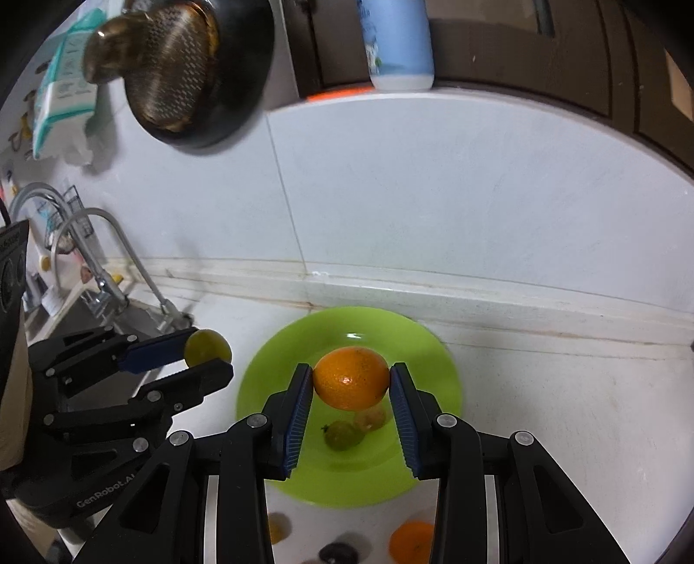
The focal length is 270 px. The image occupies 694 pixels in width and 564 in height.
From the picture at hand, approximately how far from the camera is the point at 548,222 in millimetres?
196

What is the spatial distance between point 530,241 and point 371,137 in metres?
0.18

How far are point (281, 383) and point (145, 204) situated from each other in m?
0.38

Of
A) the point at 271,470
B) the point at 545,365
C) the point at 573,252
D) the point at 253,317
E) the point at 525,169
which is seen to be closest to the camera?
the point at 271,470

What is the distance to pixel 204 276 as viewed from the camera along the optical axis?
0.39 m

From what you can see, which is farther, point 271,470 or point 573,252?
point 573,252

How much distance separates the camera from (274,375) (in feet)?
0.88

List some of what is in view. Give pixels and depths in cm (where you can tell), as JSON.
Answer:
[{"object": "black pan", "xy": [195, 86]}, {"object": "orange", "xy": [350, 377], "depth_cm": 10.8}, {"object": "blue bottle", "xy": [398, 44]}, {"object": "plate", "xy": [304, 473], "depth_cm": 19.1}, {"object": "dark fruit", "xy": [337, 553]}]

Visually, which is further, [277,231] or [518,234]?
[277,231]

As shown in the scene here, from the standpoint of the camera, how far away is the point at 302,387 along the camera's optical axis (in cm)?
9.9

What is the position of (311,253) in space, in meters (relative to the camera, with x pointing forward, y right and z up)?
(0.314, -0.047, 0.054)

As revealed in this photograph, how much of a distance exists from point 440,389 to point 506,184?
0.20m

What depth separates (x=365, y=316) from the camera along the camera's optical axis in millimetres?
306

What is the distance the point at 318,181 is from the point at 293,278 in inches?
5.34

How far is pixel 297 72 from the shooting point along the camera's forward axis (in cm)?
21.4

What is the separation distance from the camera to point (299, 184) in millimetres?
252

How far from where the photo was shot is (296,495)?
0.17 m

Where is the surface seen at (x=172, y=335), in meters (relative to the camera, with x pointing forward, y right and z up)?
(0.133, -0.106, -0.022)
